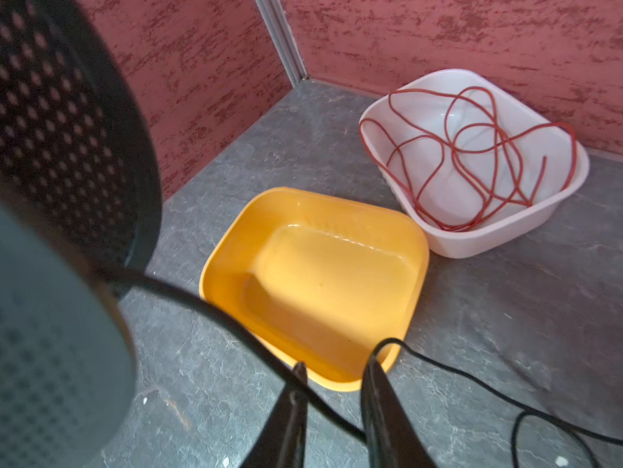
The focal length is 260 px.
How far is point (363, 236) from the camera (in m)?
0.321
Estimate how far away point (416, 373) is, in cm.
24.6
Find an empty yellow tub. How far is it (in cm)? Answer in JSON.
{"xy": [318, 203], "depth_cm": 32.6}
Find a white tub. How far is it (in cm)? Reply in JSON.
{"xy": [489, 242], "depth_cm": 25.4}
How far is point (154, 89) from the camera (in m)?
0.518
